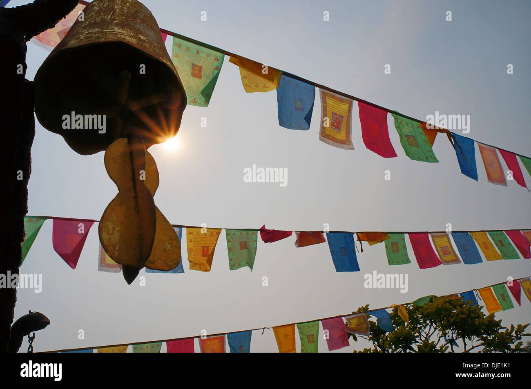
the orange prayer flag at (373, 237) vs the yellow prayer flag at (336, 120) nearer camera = yellow prayer flag
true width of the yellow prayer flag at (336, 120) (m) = 0.16
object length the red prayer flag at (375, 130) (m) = 0.33
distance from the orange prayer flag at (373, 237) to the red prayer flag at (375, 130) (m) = 0.83
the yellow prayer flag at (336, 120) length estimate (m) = 0.29
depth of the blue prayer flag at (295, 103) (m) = 2.10
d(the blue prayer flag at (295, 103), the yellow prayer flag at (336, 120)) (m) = 0.25
